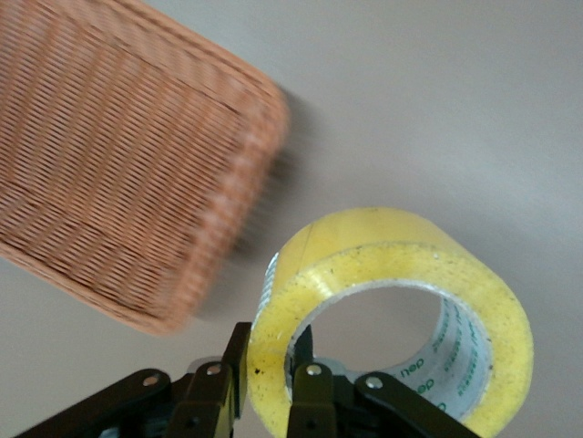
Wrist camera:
Question: Compute the depth of the spot at pixel x=158, y=46 in camera coordinates. (Unit: m) Round it.
Answer: About 0.27 m

Question: Which one is more distant from the lens: the spot at pixel x=63, y=157 or the spot at pixel x=370, y=281?
Answer: The spot at pixel x=63, y=157

Question: Give the 3D distance separating the spot at pixel x=39, y=18 and the spot at pixel x=63, y=157. (Unit: m) Round it.
Answer: About 0.12 m

Question: At what distance from the camera does the spot at pixel x=66, y=267 appear (m)? Round it.
Answer: About 0.32 m

